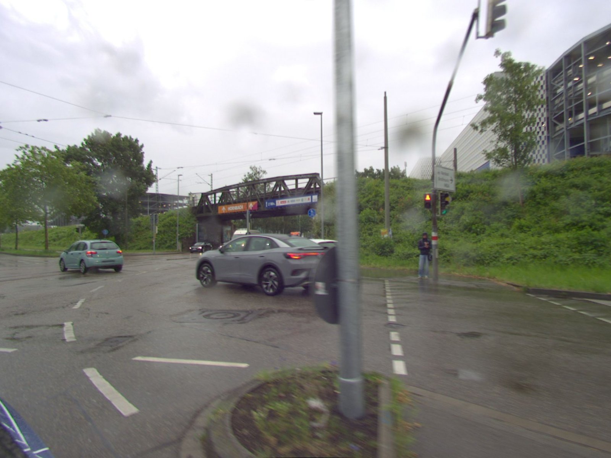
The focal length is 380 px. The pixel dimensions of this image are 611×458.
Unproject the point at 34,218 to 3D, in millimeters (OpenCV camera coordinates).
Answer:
(-41378, -1486, 58963)

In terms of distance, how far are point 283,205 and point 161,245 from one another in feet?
63.2

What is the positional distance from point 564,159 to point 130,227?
71315 millimetres

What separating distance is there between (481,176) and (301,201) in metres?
20.2

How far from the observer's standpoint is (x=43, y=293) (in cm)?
1067

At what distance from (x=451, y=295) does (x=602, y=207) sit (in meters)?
8.74

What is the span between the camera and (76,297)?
9.61m

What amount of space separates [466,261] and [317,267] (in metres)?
10.3

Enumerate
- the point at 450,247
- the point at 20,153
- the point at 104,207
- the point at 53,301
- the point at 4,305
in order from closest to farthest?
the point at 4,305 → the point at 53,301 → the point at 450,247 → the point at 20,153 → the point at 104,207

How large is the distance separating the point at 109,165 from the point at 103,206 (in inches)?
223

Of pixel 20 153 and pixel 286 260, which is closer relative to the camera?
pixel 286 260

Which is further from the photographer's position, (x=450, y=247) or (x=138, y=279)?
(x=450, y=247)

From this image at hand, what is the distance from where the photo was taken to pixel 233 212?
51.8 metres

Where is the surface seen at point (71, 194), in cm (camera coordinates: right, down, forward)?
(-2694, -390, 4449)

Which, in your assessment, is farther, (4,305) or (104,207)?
(104,207)

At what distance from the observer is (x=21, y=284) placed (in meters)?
12.9

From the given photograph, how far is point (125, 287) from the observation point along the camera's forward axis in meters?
11.8

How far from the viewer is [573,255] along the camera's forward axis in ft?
47.9

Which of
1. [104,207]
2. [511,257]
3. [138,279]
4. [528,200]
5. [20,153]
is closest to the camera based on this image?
[138,279]

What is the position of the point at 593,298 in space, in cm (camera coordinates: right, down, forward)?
(740, 174, 966)

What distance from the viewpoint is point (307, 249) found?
9238mm

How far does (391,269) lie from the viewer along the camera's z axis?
1816 cm

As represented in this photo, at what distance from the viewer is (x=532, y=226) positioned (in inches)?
761
